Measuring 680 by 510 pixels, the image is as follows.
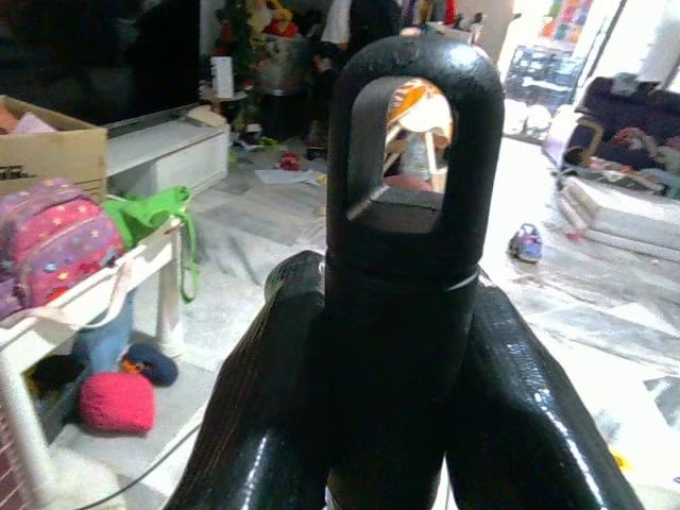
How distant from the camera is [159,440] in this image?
38.59 inches

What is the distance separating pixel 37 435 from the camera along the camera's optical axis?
2.496ft

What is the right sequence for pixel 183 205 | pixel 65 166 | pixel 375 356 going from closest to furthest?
1. pixel 375 356
2. pixel 65 166
3. pixel 183 205

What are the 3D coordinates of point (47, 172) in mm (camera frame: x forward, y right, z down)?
(820, -558, -151)

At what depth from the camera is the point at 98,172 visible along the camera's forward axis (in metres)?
0.924

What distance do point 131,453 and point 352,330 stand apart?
42.57 inches

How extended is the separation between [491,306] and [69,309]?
85.8 cm

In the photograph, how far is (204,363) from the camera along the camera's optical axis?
1198 mm

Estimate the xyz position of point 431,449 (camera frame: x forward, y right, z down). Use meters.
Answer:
(0.069, 0.015, 0.032)

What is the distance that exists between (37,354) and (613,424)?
146.0cm

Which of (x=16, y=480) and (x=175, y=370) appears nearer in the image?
(x=16, y=480)

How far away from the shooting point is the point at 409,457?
68 mm

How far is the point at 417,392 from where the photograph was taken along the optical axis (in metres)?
0.063

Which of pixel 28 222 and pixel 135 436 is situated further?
pixel 135 436

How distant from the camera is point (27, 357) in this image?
27.66 inches

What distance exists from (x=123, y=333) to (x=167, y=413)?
25.5 centimetres

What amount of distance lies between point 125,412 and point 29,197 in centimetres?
50.7

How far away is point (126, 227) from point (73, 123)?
261 millimetres

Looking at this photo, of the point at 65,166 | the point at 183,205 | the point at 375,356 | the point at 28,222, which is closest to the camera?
the point at 375,356

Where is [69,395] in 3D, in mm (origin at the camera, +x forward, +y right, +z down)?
(940, -590, 314)

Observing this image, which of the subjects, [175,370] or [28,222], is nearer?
[28,222]

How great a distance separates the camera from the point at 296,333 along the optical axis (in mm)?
66

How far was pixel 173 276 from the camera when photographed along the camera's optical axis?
1.066 meters
